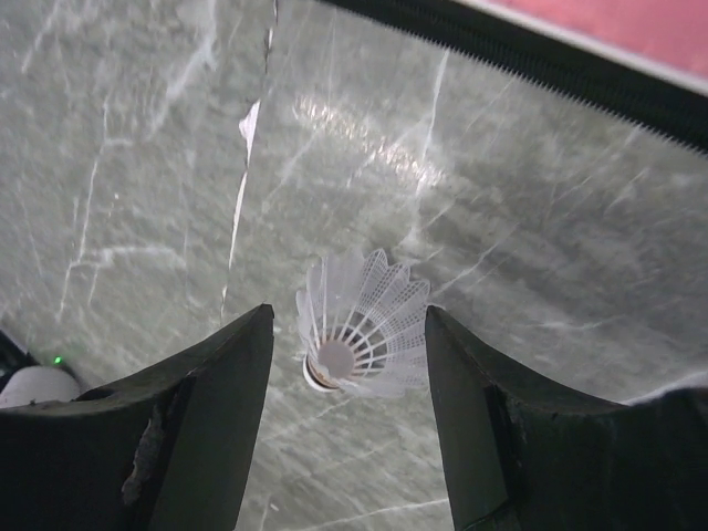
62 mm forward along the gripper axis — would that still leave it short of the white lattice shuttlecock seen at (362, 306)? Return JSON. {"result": false}
